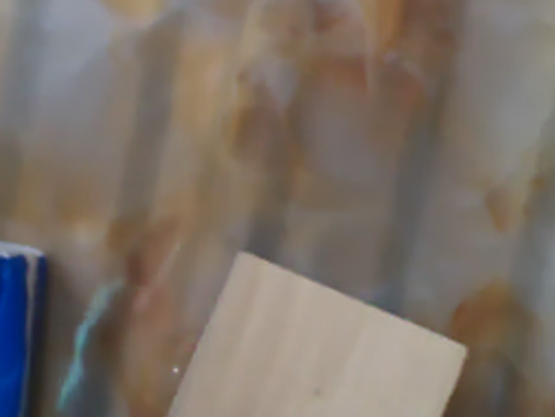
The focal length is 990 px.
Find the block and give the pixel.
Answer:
(308, 396)

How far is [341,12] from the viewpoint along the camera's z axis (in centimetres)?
29.2

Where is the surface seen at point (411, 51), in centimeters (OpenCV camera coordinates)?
(3.9, -4.6, 29.4)

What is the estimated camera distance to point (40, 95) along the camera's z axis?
289 millimetres

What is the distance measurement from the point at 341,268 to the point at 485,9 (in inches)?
3.40

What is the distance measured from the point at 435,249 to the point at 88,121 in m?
0.110

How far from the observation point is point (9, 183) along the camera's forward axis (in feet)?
0.950

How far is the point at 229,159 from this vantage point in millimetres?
293

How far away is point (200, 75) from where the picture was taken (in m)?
0.291

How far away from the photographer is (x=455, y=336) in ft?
0.982

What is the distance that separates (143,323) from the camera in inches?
11.58

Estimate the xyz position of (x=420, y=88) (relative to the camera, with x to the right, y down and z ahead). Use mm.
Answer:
(42, -35, 295)

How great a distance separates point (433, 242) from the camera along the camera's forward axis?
29.8 centimetres

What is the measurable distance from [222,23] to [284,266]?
7.4cm

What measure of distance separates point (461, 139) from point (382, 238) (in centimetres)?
3.7
